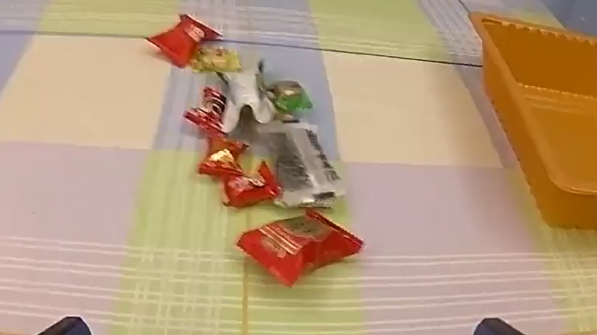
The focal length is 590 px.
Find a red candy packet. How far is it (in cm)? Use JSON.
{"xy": [179, 42], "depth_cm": 53.2}
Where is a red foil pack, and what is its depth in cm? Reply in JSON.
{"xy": [296, 246], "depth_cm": 34.3}
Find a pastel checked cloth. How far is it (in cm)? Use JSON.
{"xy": [19, 186], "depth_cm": 39.1}
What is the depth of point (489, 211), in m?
0.437
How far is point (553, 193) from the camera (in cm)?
40.1
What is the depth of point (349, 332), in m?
0.340
